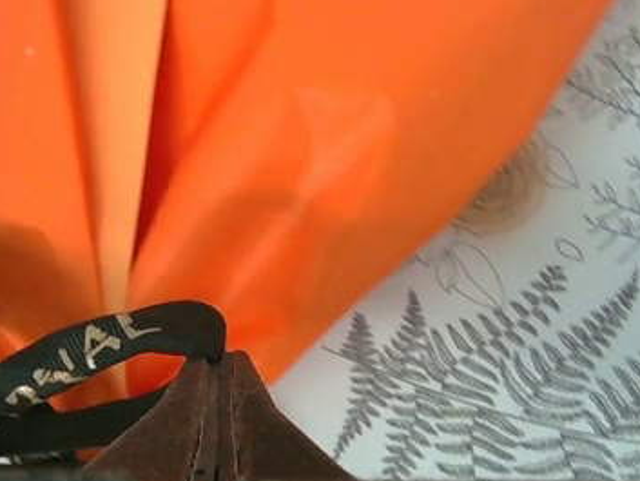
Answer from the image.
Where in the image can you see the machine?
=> Not in the image
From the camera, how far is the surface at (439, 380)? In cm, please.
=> Approx. 23.5 cm
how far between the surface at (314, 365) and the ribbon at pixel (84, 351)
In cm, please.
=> Approx. 11.6 cm
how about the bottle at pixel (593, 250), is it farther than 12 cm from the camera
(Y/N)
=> Not in the image
